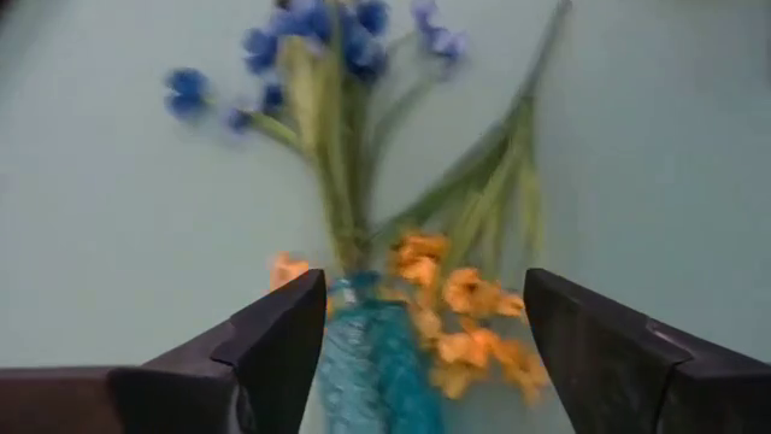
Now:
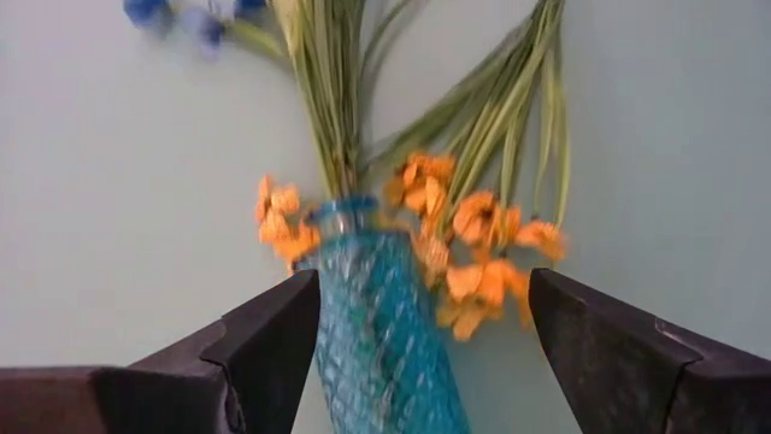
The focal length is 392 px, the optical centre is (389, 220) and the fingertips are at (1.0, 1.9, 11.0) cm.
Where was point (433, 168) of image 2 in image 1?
[426, 245]
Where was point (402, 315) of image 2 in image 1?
[401, 377]
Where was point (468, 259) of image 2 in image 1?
[456, 328]
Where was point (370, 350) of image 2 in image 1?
[375, 409]
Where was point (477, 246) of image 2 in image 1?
[464, 316]
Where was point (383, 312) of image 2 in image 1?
[385, 376]
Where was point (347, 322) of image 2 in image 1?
[355, 384]
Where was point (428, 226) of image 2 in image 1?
[423, 298]
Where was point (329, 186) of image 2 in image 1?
[337, 262]
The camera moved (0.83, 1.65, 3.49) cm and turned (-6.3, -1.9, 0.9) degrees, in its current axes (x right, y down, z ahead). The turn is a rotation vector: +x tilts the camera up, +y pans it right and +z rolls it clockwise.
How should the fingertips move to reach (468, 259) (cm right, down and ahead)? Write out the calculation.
Same point in image 1: (456, 328)
Lens distortion: small
Without the rotation = (456, 328) rotated by (6.3, 1.9, -0.9) degrees = (469, 282)
Disparity in y = 282 - 259 = 23 px
Pixels from centre = 282 - 220 = 62 px
Depth = (focal length * move down - pixels from centre * move ahead) / disparity = (392 * 1.65 - 62 * 3.49) / 23 = (646.8 - 216.38) / 23 = 430.42 / 23 = 18.7 cm
Right of the camera = (x - centre x) * depth / focal length = (468 - 389) * 18.7 / 392 = 3.8 cm
Down from the camera = (y - centre y) * depth / focal length = (259 - 220) * 18.7 / 392 = 1.9 cm
Offset = (right, down, depth) - fingertips = (3.8, 1.9, 18.7) - (1.0, 1.9, 11.0) = (2.8, 0.0, 7.7) cm
Between the fingers? no
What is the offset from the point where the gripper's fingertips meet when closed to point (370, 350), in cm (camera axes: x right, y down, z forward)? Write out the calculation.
Same point in image 1: (375, 409)
Lens distortion: small
Without the rotation = (375, 409) rotated by (6.3, 1.9, -0.9) degrees = (391, 358)
Disparity in x = 391 - 370 = 21 px
Pixels from centre = 391 - 389 = 2 px
Depth = (focal length * move right - pixels from centre * move ahead) / disparity = (392 * 0.83 - 2 * 3.49) / 21 = (325.36 - 6.98) / 21 = 318.38 / 21 = 15.2 cm
Right of the camera = (x - centre x) * depth / focal length = (370 - 389) * 15.2 / 392 = -0.7 cm
Down from the camera = (y - centre y) * depth / focal length = (350 - 220) * 15.2 / 392 = 5.0 cm
Offset = (right, down, depth) - fingertips = (-0.7, 5.0, 15.2) - (1.0, 1.9, 11.0) = (-1.7, 3.1, 4.2) cm
Between the fingers? no
